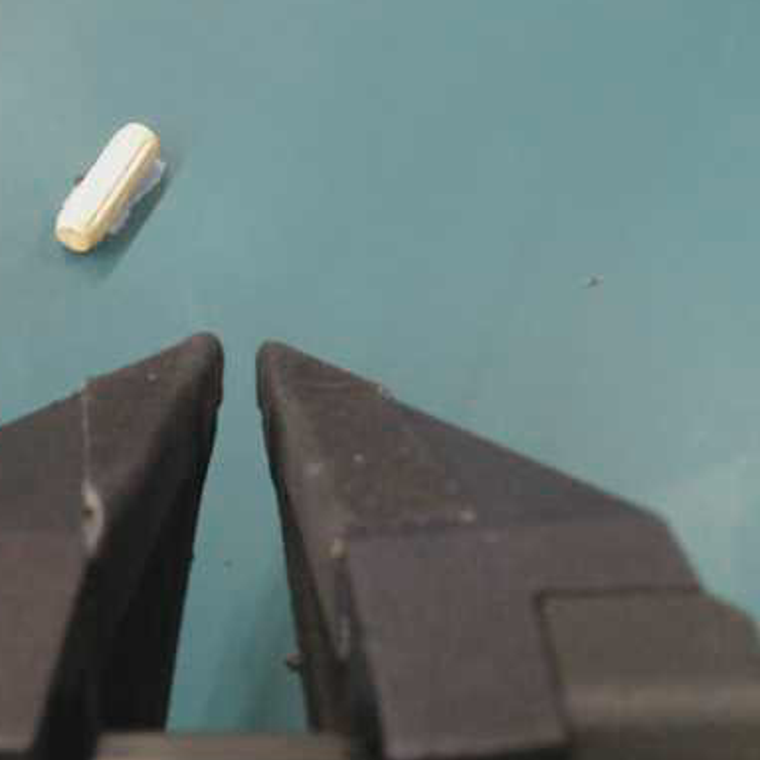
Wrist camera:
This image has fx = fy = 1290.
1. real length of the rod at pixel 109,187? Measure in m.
About 0.024 m
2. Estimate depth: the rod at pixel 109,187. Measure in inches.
About 7.9 in
